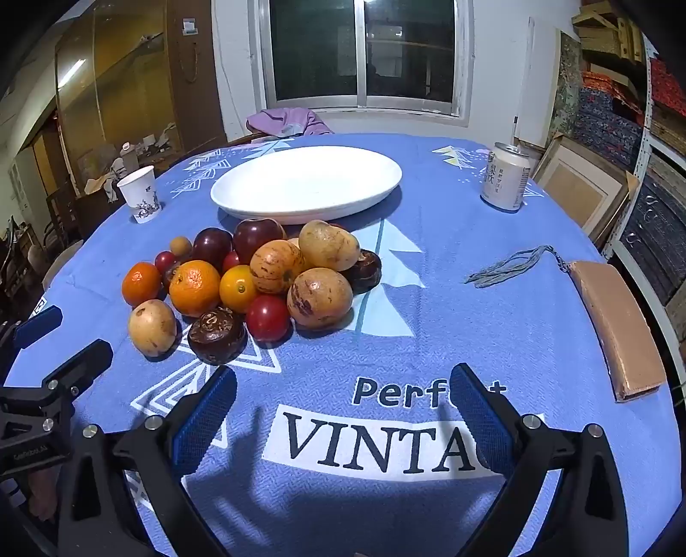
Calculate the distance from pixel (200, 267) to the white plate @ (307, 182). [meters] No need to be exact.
0.24 m.

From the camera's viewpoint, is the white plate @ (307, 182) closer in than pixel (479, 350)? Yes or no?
No.

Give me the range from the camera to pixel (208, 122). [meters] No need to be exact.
1.08 m.

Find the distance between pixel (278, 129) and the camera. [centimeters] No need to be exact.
102 cm.

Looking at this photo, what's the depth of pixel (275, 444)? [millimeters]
127 mm.

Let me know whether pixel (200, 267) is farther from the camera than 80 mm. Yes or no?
Yes.

